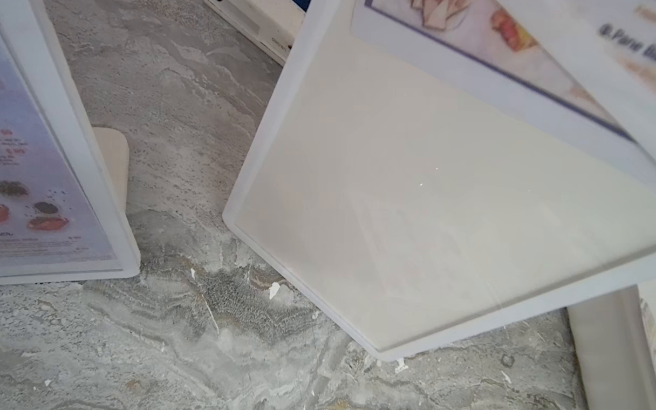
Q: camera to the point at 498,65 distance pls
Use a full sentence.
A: From the viewpoint of this photo, the point at 498,65 is 4.7 in away.
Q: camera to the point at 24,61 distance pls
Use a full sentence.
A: From the viewpoint of this photo, the point at 24,61 is 4.6 in away.
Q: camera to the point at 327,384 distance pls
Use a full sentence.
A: From the viewpoint of this photo, the point at 327,384 is 10.4 in away.
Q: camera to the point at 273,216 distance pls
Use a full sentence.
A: From the viewpoint of this photo, the point at 273,216 is 9.1 in away.
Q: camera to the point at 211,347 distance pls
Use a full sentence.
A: From the viewpoint of this photo, the point at 211,347 is 9.8 in away.
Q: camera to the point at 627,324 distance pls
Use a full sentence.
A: From the viewpoint of this photo, the point at 627,324 is 11.0 in away.
